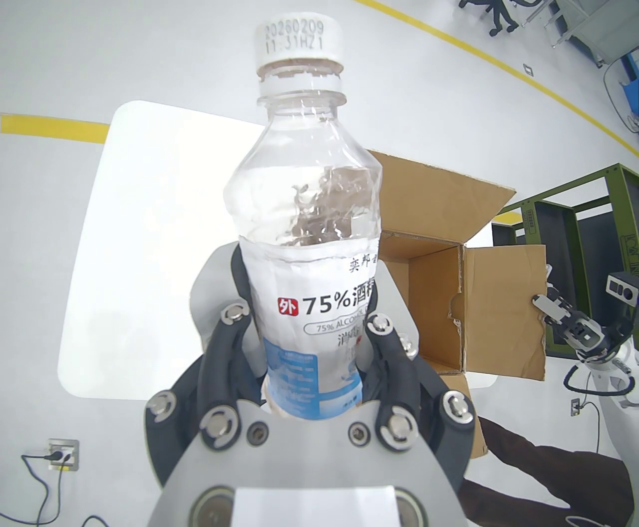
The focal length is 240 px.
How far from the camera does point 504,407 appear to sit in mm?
1330

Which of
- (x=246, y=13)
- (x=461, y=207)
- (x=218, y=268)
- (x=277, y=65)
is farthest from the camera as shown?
(x=246, y=13)

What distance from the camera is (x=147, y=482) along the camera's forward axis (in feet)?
2.788

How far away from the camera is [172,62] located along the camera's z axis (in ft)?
3.732

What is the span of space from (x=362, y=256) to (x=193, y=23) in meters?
1.851

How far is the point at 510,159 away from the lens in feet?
5.755

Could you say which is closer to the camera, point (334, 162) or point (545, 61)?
point (334, 162)

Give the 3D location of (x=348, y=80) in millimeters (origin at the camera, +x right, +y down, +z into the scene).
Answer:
(232, -1136, 1418)

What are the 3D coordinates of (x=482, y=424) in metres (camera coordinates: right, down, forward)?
(0.819, 0.756, 1.072)

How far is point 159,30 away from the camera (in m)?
1.141

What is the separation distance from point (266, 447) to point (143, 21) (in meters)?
1.920

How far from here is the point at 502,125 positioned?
5.922 ft

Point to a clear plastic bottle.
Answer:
(305, 209)

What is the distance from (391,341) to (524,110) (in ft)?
9.870

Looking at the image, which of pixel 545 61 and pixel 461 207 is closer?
pixel 461 207

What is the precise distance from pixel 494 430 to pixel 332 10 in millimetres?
2587

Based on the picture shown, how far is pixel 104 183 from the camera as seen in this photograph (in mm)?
443

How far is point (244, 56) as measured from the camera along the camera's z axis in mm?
1253
